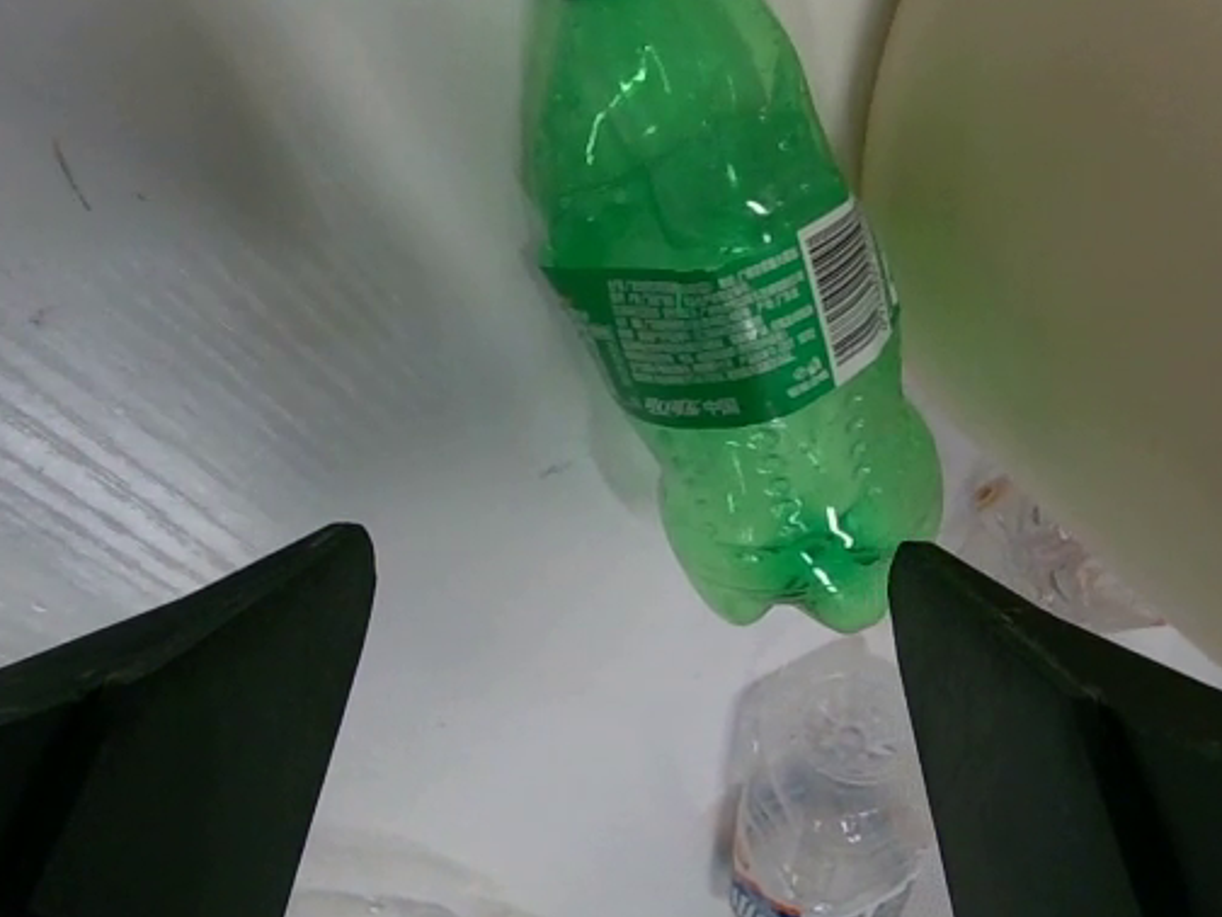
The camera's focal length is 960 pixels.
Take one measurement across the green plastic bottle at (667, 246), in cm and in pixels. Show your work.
Physical span ≈ 5.3 cm
Endpoints: (559, 292), (842, 175)
Apparent span = √((842 - 559)² + (292 - 175)²) = 306 px
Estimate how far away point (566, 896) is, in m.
0.360
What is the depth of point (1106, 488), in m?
0.184
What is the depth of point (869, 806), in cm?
32.3
